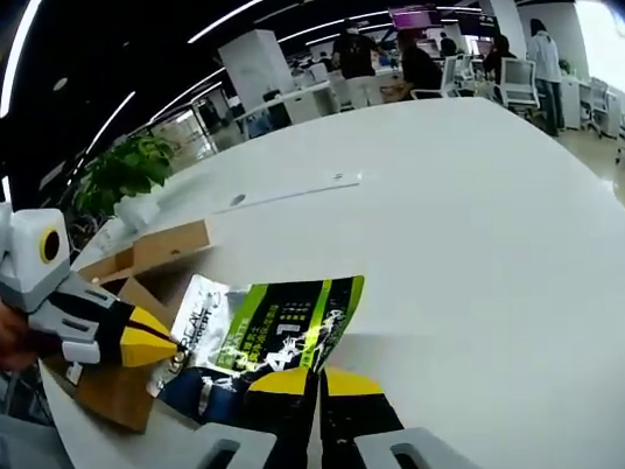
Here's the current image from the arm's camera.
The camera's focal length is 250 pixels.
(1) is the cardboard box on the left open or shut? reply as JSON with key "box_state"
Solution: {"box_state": "open"}
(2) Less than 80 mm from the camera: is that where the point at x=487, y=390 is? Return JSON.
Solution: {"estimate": false}
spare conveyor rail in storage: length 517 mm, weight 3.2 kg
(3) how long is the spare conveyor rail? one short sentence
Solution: The spare conveyor rail is 517 mm long.
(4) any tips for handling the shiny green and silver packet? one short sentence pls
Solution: Grip it gently by an edge so the thin packaging doesn't crumple or tear.
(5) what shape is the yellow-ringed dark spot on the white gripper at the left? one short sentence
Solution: It's round, roughly an oval from this angle.
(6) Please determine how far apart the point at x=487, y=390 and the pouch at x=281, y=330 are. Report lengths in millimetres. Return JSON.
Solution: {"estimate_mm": 145}
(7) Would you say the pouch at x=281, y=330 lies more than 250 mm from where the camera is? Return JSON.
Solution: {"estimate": false}
